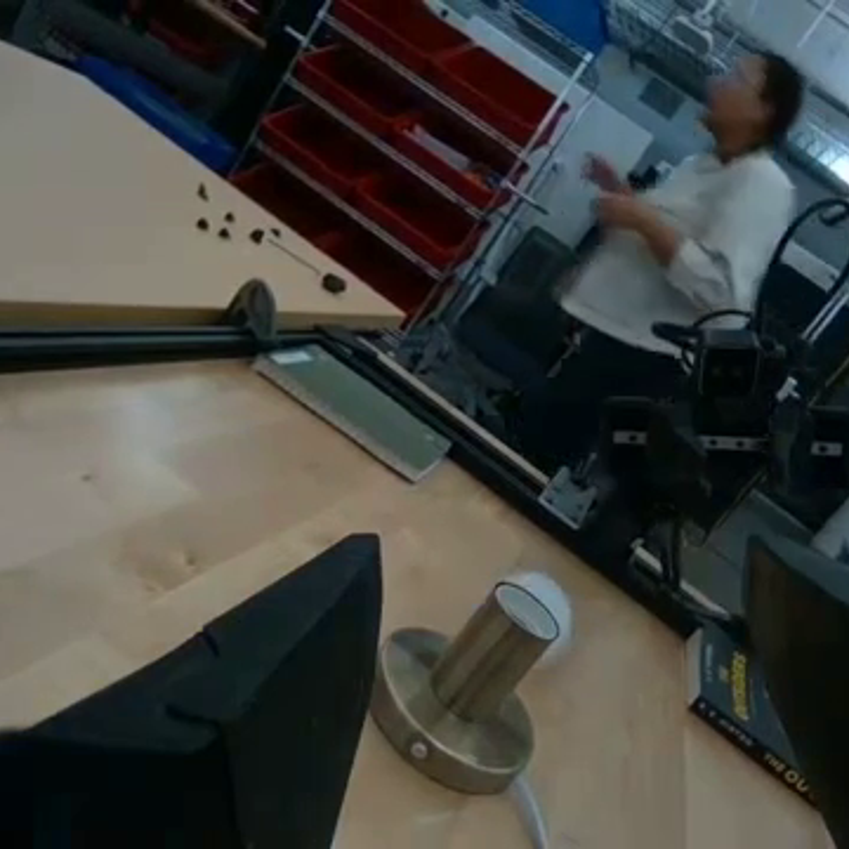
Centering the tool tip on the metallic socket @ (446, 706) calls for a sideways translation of 1.3 in left.
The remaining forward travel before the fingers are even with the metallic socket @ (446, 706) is 8.6 in.
